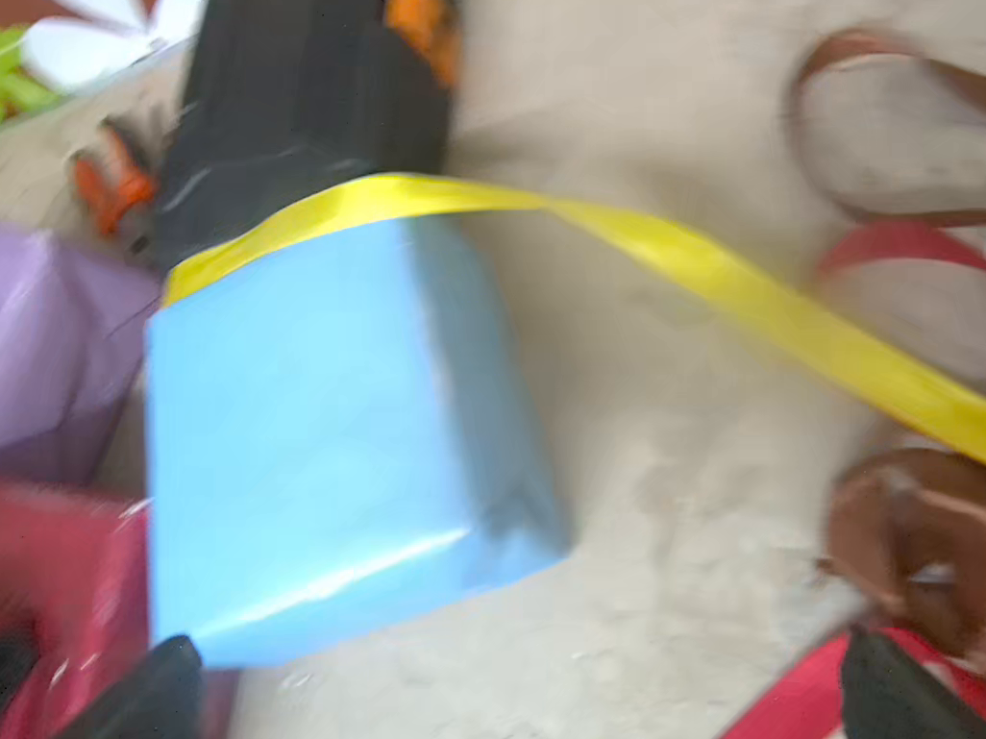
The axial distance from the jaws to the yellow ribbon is 13.0 cm.
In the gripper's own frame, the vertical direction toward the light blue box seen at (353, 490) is down.
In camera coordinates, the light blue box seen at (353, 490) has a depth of 21.3 cm.
